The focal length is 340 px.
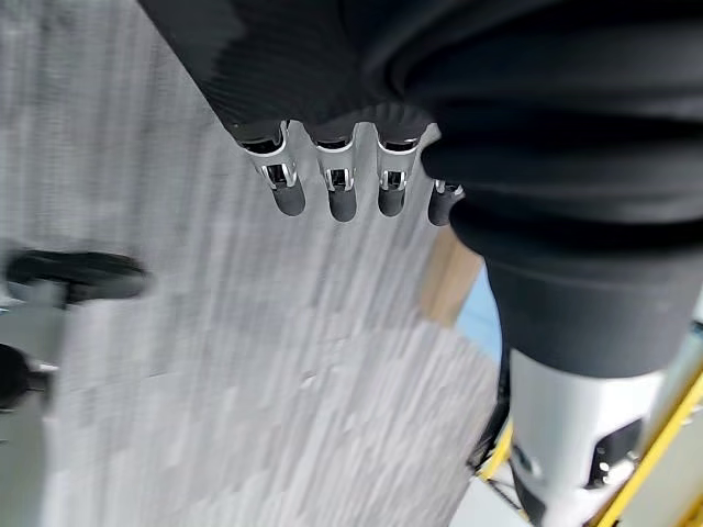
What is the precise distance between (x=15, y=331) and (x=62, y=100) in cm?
27.3

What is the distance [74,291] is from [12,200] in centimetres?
13.1

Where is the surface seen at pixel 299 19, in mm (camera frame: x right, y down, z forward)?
(-11, -49, 64)

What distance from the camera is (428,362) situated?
1258mm

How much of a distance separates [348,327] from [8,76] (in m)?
0.717

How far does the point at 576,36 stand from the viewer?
0.042 m

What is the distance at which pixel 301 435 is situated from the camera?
3.252 ft

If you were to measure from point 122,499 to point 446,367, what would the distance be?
106.4 centimetres

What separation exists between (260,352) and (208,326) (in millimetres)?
146

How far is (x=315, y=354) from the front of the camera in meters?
0.864

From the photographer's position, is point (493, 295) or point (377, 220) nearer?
point (493, 295)

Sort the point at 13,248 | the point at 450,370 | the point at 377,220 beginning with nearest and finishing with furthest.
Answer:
the point at 13,248 → the point at 377,220 → the point at 450,370

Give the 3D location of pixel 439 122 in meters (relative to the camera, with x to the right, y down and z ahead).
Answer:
(0.015, -0.030, 0.064)

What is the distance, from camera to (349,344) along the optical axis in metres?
0.924

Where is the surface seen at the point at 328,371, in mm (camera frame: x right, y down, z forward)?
(-82, 239, 927)

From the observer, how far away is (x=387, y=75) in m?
0.063

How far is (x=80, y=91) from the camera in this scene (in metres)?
0.406

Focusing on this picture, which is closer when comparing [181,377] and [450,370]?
[181,377]

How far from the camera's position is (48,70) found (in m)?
0.385

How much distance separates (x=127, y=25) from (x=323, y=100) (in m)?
0.484

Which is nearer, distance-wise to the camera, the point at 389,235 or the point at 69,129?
the point at 69,129

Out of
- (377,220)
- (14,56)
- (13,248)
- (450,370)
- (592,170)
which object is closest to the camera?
(592,170)

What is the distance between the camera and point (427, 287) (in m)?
1.020
